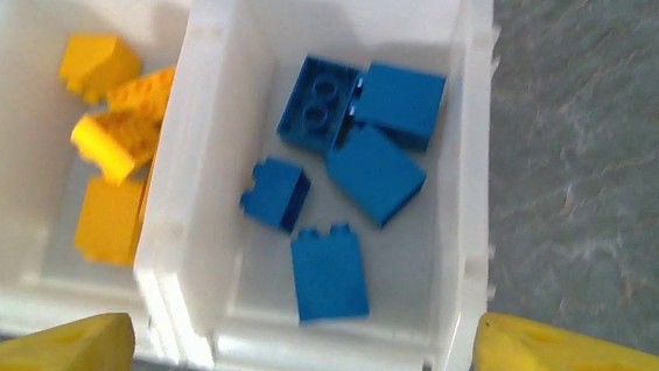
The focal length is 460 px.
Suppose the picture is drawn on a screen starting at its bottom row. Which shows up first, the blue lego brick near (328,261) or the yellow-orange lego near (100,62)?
the blue lego brick
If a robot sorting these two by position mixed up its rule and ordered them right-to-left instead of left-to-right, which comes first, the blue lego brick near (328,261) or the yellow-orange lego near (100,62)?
the blue lego brick
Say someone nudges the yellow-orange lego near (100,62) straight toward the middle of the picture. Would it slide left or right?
right
